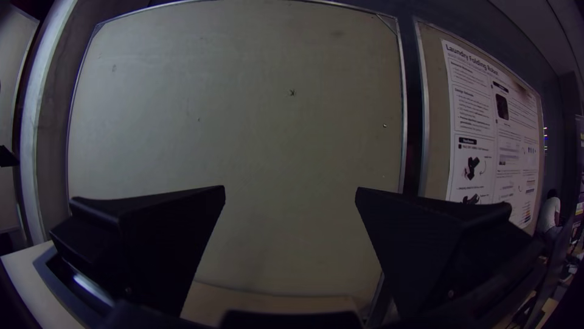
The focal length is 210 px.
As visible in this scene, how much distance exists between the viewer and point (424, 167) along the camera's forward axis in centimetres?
58.9

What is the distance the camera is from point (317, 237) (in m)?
0.588

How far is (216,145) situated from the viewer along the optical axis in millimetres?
613

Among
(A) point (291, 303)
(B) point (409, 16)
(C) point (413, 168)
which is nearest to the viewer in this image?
(A) point (291, 303)

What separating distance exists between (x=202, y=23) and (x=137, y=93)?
364 mm

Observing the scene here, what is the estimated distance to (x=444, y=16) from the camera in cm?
67.7

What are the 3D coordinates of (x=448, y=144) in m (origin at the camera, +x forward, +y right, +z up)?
(0.595, 0.566, -0.020)

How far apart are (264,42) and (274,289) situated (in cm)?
83.2

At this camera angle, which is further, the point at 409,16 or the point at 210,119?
the point at 409,16

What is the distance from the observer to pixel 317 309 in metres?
0.487

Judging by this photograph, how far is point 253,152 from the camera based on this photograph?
612mm

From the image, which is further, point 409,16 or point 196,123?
point 409,16

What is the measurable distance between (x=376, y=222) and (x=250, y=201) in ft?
1.839

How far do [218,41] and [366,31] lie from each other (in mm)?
532

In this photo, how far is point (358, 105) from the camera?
0.629 meters

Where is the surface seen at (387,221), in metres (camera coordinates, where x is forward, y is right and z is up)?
(0.074, 0.039, -0.034)

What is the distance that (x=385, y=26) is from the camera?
662mm

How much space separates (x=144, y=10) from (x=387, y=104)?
3.679 ft

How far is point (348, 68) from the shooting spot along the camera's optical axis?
0.641 meters

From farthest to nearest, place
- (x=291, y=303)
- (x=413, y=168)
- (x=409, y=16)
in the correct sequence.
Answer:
(x=409, y=16) → (x=413, y=168) → (x=291, y=303)

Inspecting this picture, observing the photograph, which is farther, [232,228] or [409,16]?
[409,16]

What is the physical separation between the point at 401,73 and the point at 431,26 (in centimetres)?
30.5

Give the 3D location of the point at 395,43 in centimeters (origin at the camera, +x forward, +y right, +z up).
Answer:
(65.5, 39.3, 35.8)
